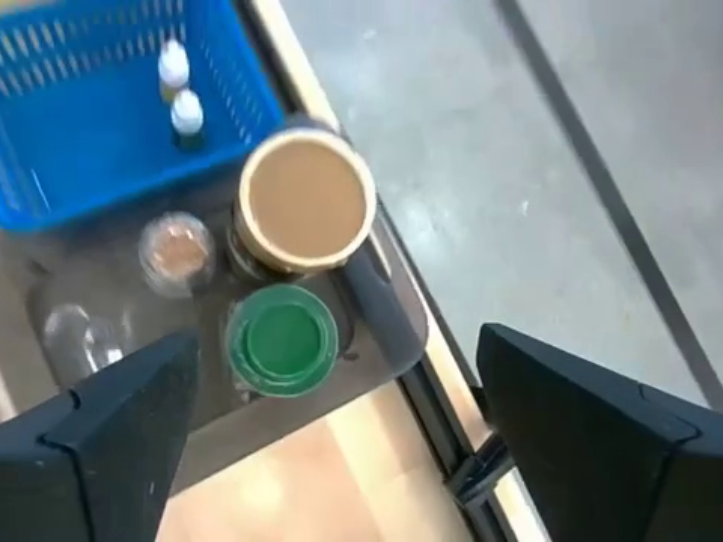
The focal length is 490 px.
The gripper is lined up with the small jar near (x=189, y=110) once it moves eight centimetres left and four centimetres up.
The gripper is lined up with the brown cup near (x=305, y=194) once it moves one centimetre left and one centimetre up.
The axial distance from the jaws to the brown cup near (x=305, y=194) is eleven centimetres.
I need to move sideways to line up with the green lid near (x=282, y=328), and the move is two centimetres left.
